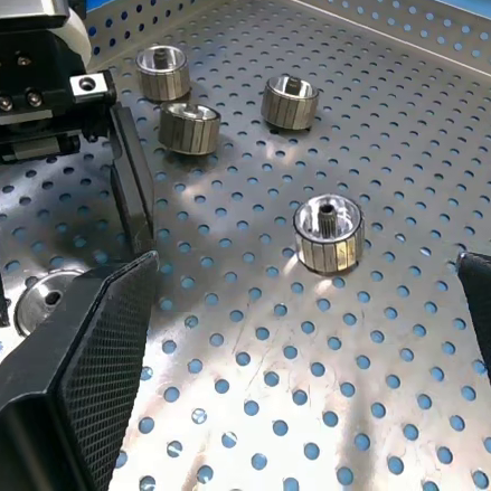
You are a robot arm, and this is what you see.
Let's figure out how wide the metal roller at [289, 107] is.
approximately 1.4 inches
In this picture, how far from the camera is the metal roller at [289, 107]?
approximately 10.9 inches
